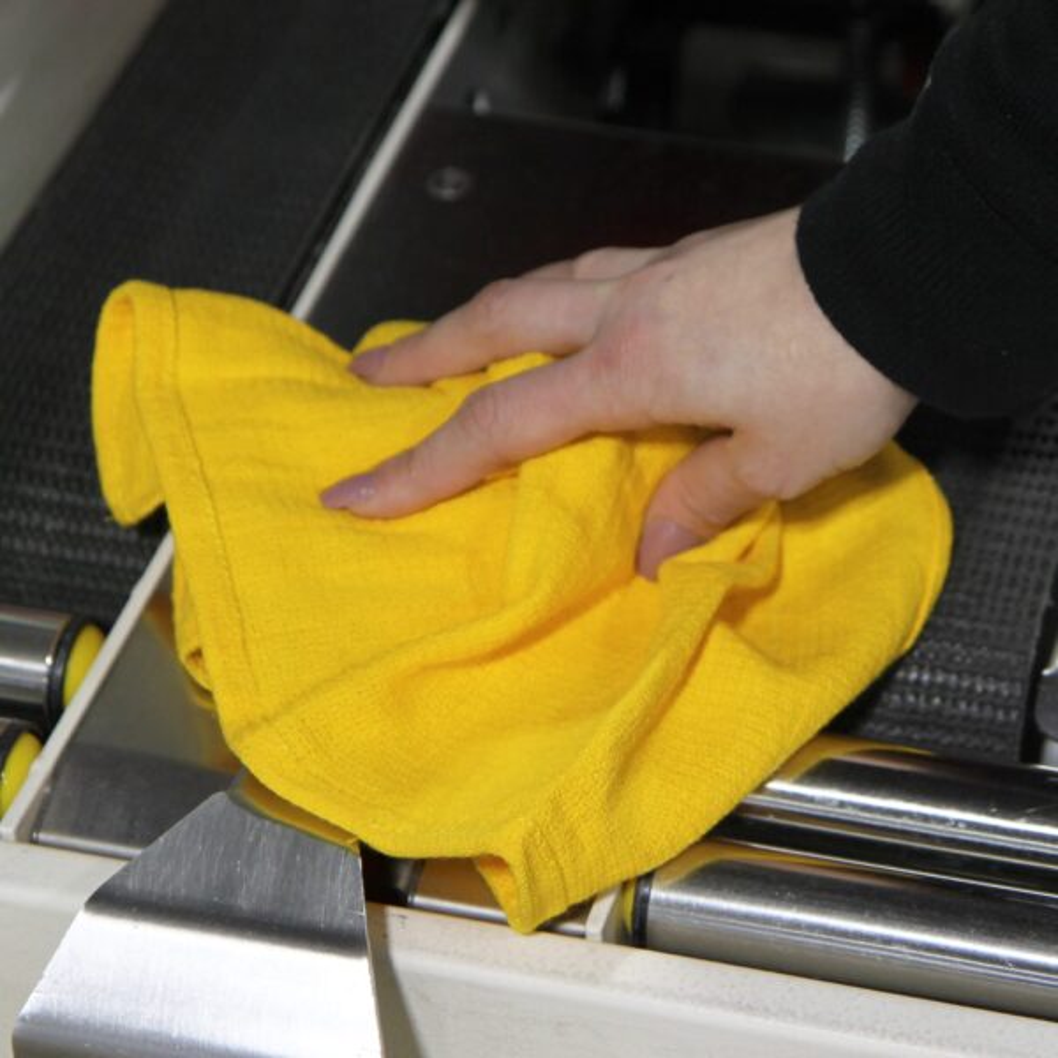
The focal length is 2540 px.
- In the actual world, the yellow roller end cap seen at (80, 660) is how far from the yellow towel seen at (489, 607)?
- Roughly 12.3 centimetres.
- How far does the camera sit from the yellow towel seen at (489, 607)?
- Roughly 72.7 centimetres.
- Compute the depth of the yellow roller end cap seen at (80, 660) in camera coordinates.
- Roughly 74.7 centimetres.
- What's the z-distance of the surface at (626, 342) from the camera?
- Roughly 73.1 centimetres.
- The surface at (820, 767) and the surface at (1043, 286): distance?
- Roughly 14.6 centimetres.
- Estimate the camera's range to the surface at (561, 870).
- Roughly 65.7 centimetres.
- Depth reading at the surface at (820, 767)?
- Roughly 70.8 centimetres.
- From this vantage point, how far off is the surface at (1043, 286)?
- Roughly 68.9 centimetres.
